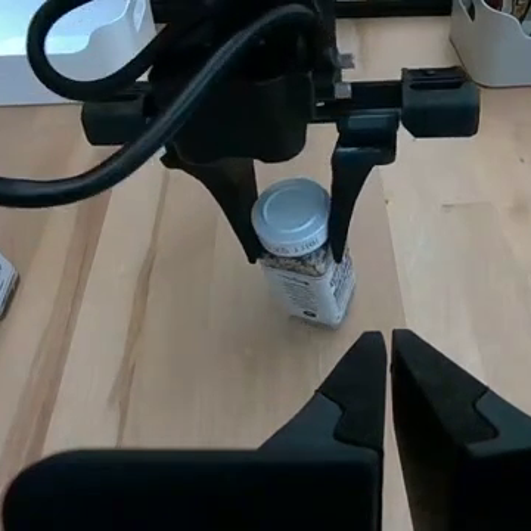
the white-lidded jar at pixel x=311, y=280 width (real) (meters) = 0.041
